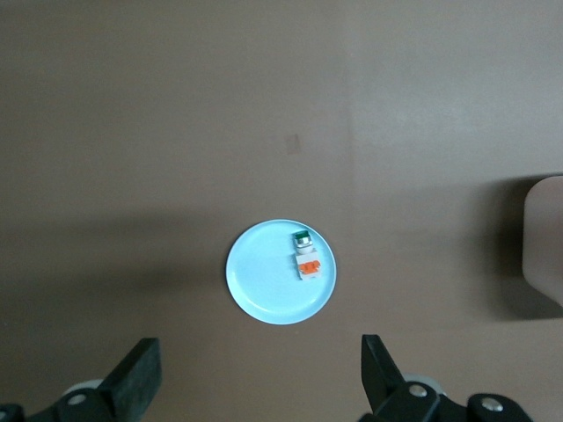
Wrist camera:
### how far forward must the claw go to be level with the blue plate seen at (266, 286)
16 in

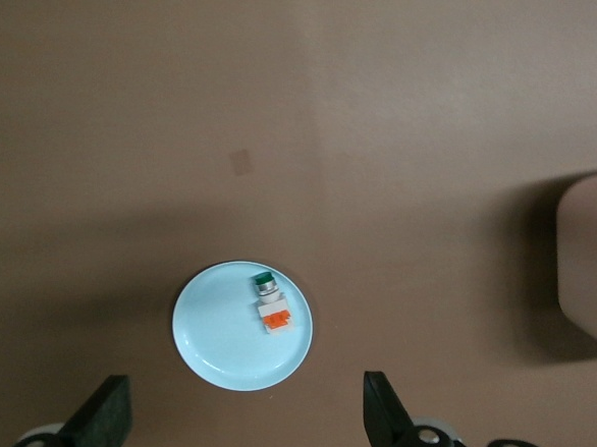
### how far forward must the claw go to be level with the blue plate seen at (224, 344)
14 in

